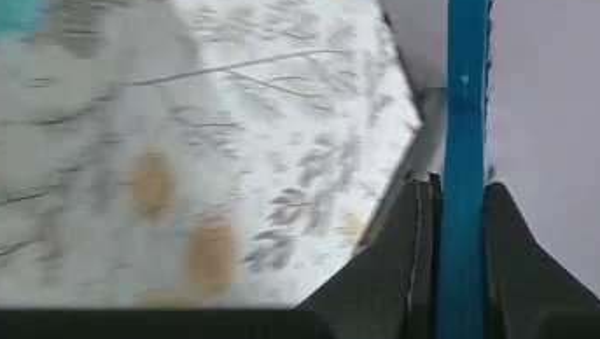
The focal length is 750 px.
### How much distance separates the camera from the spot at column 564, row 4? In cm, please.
45.9 cm

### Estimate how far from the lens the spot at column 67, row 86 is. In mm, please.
246 mm

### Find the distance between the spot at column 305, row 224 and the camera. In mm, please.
348 mm

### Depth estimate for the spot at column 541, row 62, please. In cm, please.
49.3 cm

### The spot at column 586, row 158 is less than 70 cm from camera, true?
Yes

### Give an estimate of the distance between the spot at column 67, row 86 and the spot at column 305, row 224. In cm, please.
13.4 cm

